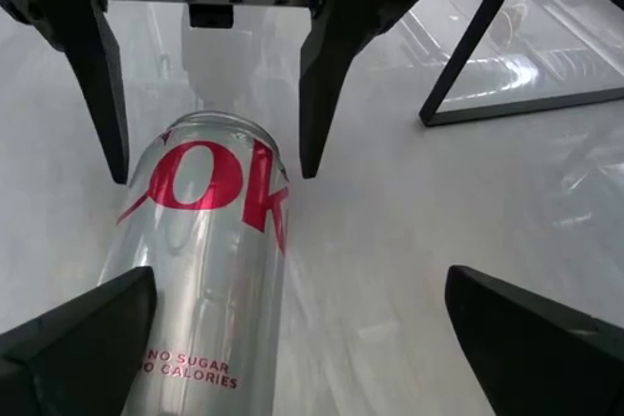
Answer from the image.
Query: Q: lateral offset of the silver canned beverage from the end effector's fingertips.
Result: 2.8 cm to the left
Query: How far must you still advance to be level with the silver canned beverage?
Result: about 1.7 cm
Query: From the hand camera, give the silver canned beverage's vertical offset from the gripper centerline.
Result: 1.4 cm up
